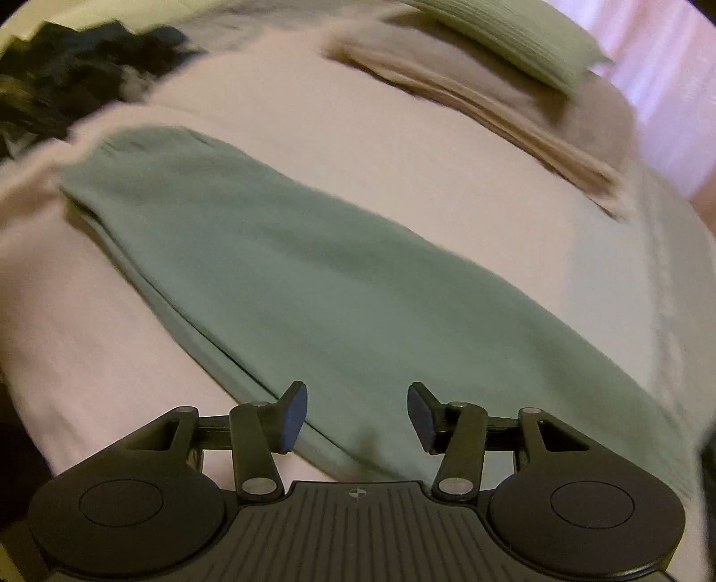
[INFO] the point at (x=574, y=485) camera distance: 4.7 centimetres
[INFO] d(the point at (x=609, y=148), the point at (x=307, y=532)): 73.5 centimetres
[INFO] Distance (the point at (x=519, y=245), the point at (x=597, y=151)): 34.5 centimetres
